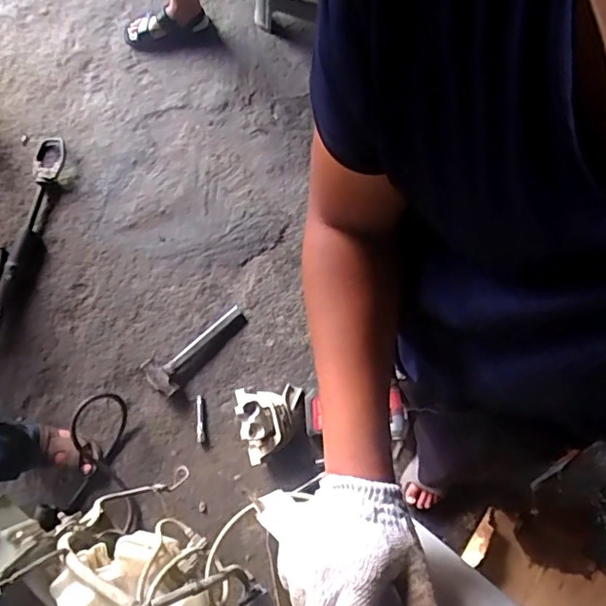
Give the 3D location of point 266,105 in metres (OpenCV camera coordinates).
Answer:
(-0.110, -0.590, 1.607)

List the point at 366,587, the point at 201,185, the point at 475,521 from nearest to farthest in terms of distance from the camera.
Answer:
the point at 366,587, the point at 475,521, the point at 201,185

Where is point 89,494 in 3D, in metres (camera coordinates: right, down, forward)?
(-0.545, 0.487, 1.368)

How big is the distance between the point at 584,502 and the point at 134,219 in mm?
1451

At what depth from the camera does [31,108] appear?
5.318 ft

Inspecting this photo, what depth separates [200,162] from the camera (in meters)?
1.572

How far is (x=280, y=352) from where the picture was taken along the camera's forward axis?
57.74 inches

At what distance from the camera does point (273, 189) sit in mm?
1562

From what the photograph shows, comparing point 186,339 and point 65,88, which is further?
point 65,88

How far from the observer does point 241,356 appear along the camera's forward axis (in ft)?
4.772

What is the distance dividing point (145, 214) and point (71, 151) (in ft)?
1.041

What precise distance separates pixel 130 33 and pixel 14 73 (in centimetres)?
38.6

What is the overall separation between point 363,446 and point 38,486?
1245mm

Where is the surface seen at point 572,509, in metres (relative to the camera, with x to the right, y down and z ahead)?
(0.712, 0.546, 1.420)

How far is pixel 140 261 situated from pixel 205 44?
70.3 cm

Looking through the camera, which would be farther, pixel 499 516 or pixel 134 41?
pixel 134 41

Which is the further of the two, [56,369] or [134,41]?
[134,41]

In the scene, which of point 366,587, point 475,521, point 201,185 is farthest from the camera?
point 201,185

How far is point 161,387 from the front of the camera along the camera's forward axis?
4.562ft

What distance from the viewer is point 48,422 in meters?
1.416

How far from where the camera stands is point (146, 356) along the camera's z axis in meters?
1.465

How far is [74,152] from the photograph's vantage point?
1.604m

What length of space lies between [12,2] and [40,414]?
1325 millimetres
